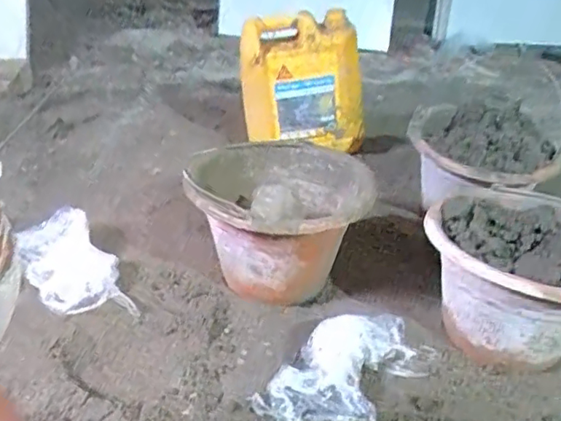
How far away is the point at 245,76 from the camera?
1183 millimetres

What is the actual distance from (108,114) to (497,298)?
39.23 inches

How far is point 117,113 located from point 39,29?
3.042ft

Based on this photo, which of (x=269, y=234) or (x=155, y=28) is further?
(x=155, y=28)

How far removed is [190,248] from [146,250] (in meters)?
0.103

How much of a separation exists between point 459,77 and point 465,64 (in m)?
0.055

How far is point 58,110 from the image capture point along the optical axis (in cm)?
135.8

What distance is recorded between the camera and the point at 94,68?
5.734 feet

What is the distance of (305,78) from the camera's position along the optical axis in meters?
1.051

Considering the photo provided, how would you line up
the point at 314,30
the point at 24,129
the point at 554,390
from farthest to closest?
1. the point at 24,129
2. the point at 314,30
3. the point at 554,390

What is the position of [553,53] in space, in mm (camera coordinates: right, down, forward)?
(937, -539, 1967)

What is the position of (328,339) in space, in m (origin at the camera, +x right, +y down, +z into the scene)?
(0.058, 0.157, 0.700)

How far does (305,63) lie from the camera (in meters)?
1.041

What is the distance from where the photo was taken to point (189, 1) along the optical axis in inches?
95.29

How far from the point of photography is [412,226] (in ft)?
2.958

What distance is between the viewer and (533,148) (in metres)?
0.918

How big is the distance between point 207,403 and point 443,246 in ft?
1.085

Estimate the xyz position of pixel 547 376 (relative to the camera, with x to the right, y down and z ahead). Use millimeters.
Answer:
(333, 207, 713)

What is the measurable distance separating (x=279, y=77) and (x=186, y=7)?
1.490 m

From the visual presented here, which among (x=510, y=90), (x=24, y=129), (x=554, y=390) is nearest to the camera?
(x=554, y=390)

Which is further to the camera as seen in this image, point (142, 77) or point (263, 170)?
point (142, 77)

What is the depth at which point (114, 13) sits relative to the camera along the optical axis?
7.102ft

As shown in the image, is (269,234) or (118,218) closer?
(269,234)
